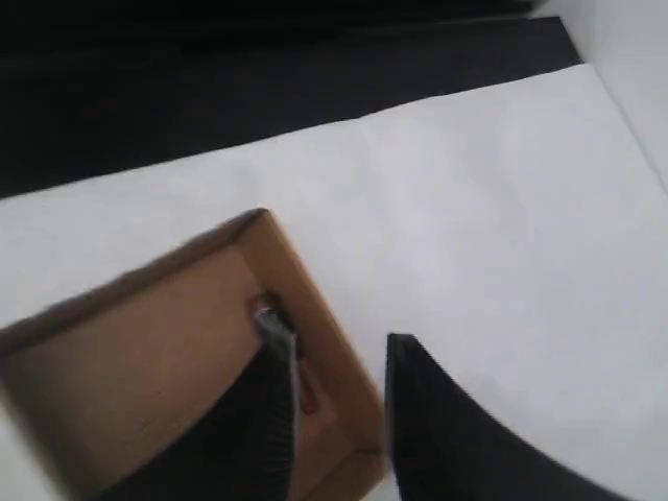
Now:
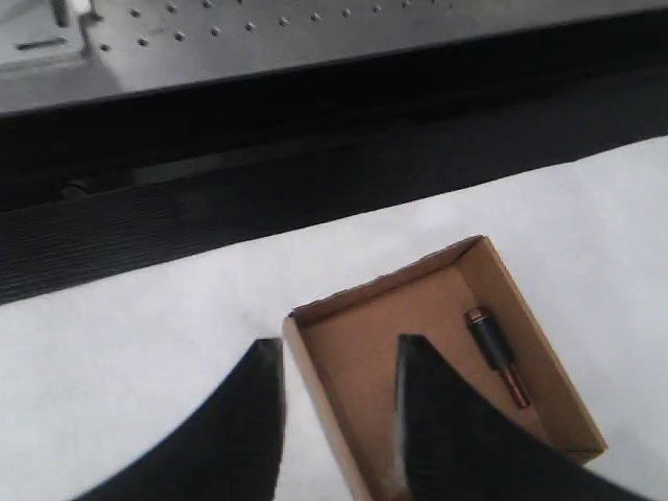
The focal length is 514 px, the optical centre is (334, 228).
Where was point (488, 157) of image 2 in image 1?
[269, 109]
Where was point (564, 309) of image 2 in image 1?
[353, 284]
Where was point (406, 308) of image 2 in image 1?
[171, 306]
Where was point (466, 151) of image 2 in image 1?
[242, 101]
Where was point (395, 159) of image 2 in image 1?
[150, 106]
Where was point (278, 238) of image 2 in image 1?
out of view
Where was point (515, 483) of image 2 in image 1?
on the gripper
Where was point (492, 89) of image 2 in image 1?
[270, 27]
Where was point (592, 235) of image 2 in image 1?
[378, 200]
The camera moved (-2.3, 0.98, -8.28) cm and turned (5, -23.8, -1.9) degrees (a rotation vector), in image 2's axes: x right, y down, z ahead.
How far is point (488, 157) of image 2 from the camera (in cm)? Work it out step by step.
Same point in image 1: (269, 109)
Lens distortion: small
With the camera's turn undone = (269, 109) rotated by (-5, 23.8, 1.9) degrees = (490, 154)
Disparity in y = 154 - 157 = -3 px, too small to triangulate
Depth ≈ 46.4 cm
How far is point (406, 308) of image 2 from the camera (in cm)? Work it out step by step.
Same point in image 1: (171, 306)
Lens distortion: small
With the camera's turn undone = (171, 306) rotated by (-5, 23.8, 1.9) degrees = (386, 347)
Disparity in y = 347 - 308 = 39 px
Pixels from centre = 347 - 228 = 119 px
Depth = (focal length * move down - pixels from centre * move ahead) / disparity = (514 * 0.98 - 119 * (-8.28)) / 39 = (503.72 - (-985.32)) / 39 = 1489.04 / 39 = 38.2 cm
